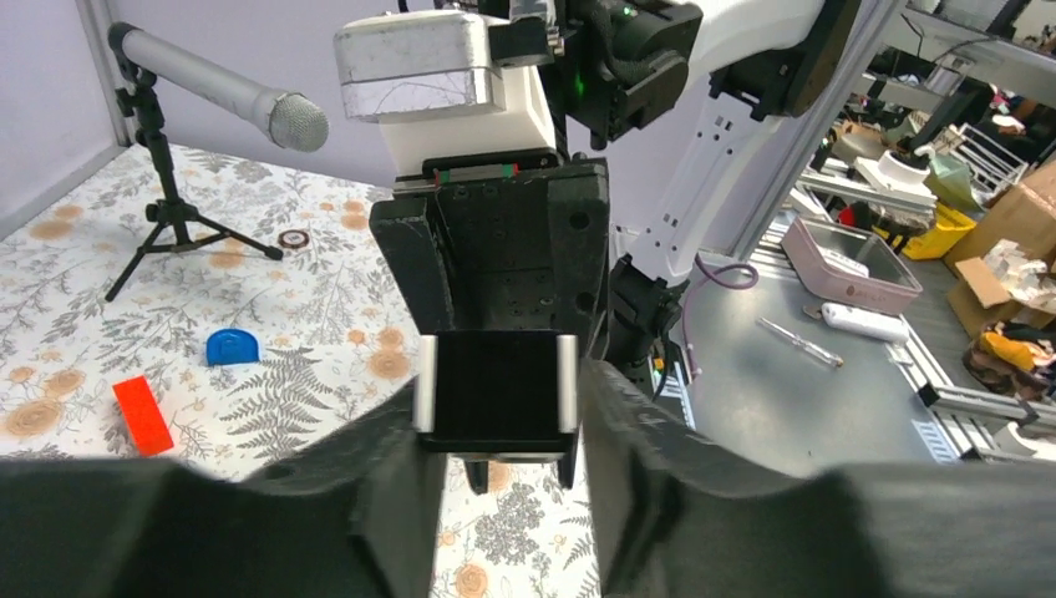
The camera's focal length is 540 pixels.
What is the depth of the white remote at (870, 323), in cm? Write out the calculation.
True size ≈ 14.5 cm
Edge pixels: (821, 311), (908, 333)
Apparent size = √((908 − 821)² + (333 − 311)²) = 90 px
Distance from the camera = focal length × true size ÷ apparent size = 540 × 14.5 ÷ 90 = 87.0 cm
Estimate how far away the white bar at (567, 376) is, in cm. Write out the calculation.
True size ≈ 1.9 cm
Edge pixels: (567, 335), (567, 432)
Apparent size = 432 − 335 = 97 px
Distance from the camera = focal length × true size ÷ apparent size = 540 × 1.9 ÷ 97 = 10.6 cm
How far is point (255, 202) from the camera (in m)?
0.774
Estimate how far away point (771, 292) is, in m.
0.899
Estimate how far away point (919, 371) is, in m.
0.822
